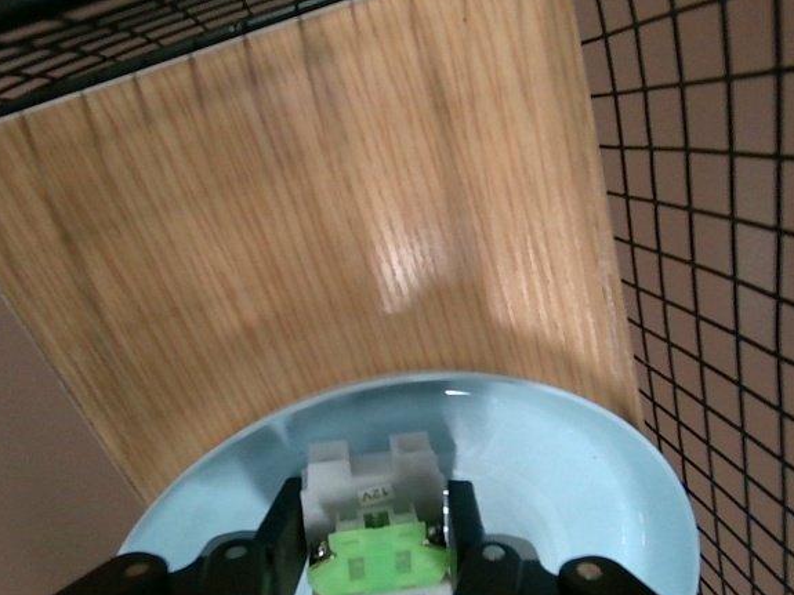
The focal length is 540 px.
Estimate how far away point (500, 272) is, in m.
0.147
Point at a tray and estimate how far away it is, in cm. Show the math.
Position in the image: (311, 222)
Edge pixels: (2, 292), (606, 193)
Apparent size = √((606 - 2)² + (292 - 193)²) = 612 px
Real size ≈ 15.5 cm
Distance = focal length × real size / apparent size = 540 × 15.5 / 612 = 13.7 cm
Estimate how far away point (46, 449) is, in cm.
30.6
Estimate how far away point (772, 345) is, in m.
0.370
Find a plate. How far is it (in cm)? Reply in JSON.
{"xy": [588, 472], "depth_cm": 16.4}
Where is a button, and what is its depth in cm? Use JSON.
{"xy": [379, 565], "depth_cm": 13.1}
